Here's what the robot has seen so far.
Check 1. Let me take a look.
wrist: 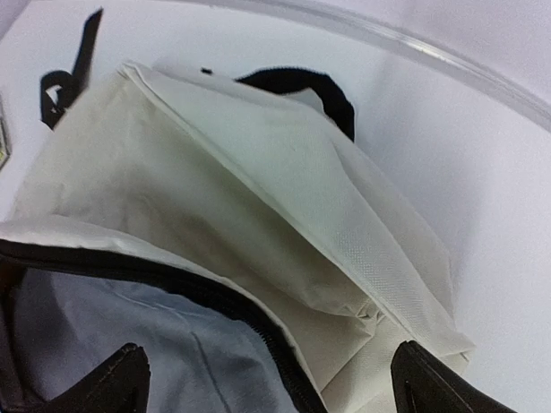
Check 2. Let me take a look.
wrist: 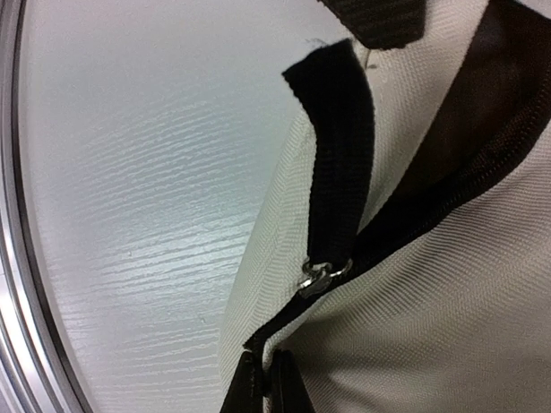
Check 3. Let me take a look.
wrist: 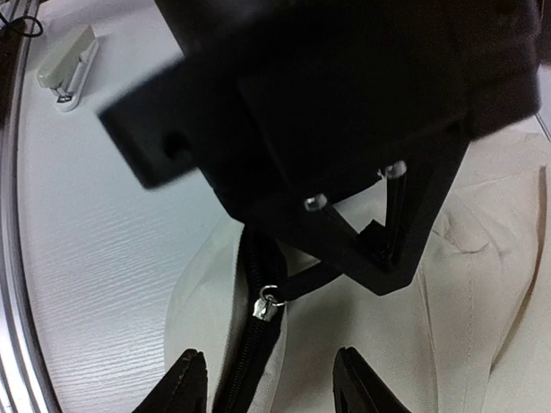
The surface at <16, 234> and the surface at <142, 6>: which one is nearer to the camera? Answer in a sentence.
Of the surface at <16, 234> and the surface at <142, 6>, the lower depth value goes to the surface at <16, 234>.
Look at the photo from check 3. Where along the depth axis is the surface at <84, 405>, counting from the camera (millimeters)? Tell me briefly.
The camera depth at the surface at <84, 405> is 192 millimetres.
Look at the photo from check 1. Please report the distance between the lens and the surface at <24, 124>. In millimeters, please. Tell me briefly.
The surface at <24, 124> is at a depth of 277 millimetres.
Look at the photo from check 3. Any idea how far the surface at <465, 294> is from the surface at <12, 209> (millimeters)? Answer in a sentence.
The vector from the surface at <465, 294> to the surface at <12, 209> has a length of 382 millimetres.
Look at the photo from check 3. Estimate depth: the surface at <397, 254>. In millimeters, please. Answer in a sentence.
The z-distance from the camera to the surface at <397, 254> is 102 millimetres.
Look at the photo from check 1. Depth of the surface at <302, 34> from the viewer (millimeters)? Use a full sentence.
The distance between the camera and the surface at <302, 34> comes out to 248 millimetres.
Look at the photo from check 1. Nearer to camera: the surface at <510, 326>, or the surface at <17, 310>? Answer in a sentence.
Of the surface at <510, 326> and the surface at <17, 310>, the shallower in depth is the surface at <510, 326>.
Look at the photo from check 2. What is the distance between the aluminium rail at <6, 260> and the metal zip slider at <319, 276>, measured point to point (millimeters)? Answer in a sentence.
The distance separating the aluminium rail at <6, 260> and the metal zip slider at <319, 276> is roughly 198 millimetres.
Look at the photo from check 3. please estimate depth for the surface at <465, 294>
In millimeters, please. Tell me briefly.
The surface at <465, 294> sits 151 millimetres from the camera.
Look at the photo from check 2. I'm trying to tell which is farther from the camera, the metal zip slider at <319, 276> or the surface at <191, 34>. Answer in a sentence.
Between the metal zip slider at <319, 276> and the surface at <191, 34>, the greater distance from the camera belongs to the surface at <191, 34>.
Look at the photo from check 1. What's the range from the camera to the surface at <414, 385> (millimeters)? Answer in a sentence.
The z-distance from the camera to the surface at <414, 385> is 79 millimetres.
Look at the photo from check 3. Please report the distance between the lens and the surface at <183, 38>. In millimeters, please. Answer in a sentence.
Along the camera's viewing axis, the surface at <183, 38> is 61 millimetres out.
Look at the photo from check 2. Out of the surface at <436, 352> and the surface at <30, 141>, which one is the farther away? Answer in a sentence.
Given the surface at <436, 352> and the surface at <30, 141>, the farther one from the lens is the surface at <30, 141>.
